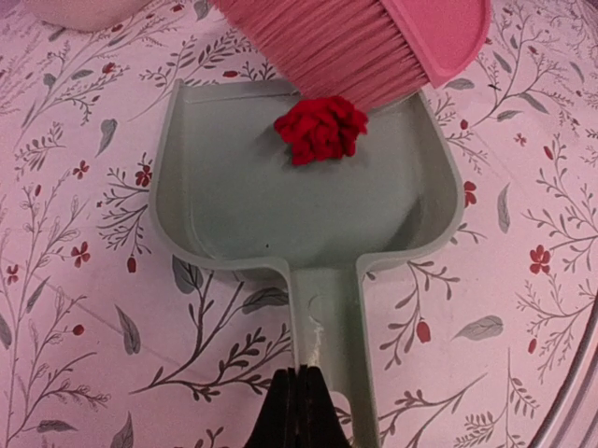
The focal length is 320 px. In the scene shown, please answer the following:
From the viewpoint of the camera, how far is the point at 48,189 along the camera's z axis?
0.16 m

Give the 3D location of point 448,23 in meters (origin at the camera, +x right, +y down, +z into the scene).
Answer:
(0.074, -0.095, 0.122)

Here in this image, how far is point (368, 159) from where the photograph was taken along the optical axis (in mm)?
162

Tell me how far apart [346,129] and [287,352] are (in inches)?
4.28

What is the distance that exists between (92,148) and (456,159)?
222 mm

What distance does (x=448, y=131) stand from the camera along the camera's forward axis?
171mm

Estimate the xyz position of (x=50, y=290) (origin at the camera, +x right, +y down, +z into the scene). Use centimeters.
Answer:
(-14.1, 4.1, 14.3)

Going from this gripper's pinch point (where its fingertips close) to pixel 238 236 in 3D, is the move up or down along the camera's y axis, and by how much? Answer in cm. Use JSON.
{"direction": "up", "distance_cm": 4.4}

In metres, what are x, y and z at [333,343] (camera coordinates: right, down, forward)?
(0.013, 0.043, 0.106)

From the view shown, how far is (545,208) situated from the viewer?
6.12 inches

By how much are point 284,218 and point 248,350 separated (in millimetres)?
64

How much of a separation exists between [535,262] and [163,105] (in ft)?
0.80

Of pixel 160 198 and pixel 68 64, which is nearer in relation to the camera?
pixel 160 198

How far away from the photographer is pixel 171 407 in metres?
0.13

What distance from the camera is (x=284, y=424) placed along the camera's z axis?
0.209 feet

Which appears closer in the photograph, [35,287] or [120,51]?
[35,287]

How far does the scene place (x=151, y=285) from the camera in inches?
5.70

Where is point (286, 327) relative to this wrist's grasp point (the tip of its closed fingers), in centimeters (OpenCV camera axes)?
(-0.5, -0.3, 4.5)

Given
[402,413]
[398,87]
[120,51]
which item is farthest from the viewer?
[120,51]

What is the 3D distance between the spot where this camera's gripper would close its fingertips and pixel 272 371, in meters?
0.04

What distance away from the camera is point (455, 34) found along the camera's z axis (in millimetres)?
126

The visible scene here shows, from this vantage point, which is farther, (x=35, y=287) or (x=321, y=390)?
(x=35, y=287)

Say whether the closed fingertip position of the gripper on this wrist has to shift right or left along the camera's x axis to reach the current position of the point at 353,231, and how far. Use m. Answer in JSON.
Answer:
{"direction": "right", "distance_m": 0.027}

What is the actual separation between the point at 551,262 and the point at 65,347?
28.0 cm

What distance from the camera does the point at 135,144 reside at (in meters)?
0.17

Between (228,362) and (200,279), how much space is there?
0.136ft

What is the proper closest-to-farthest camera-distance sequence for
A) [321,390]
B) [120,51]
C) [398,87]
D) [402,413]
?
[321,390], [402,413], [398,87], [120,51]
